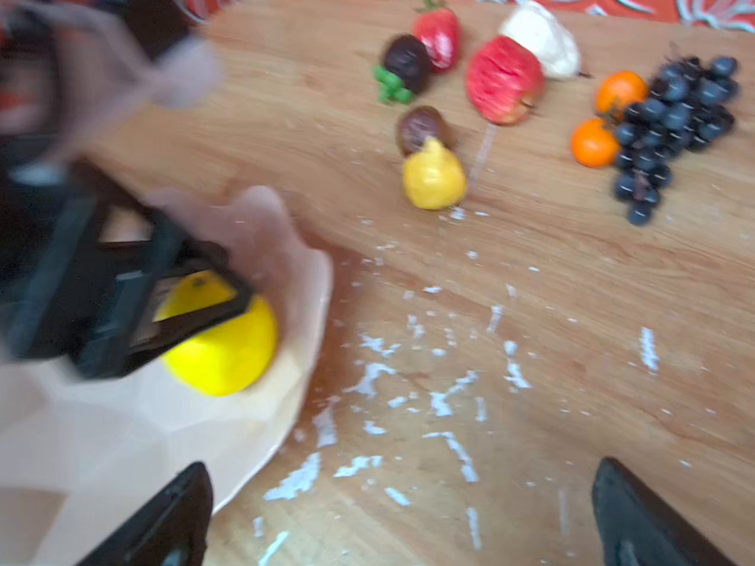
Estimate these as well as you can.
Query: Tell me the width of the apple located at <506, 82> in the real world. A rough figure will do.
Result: about 72 mm
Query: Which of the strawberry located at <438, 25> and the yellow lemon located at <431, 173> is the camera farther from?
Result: the strawberry
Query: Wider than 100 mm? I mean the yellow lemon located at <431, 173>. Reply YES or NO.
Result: NO
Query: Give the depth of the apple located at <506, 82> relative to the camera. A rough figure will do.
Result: about 376 mm
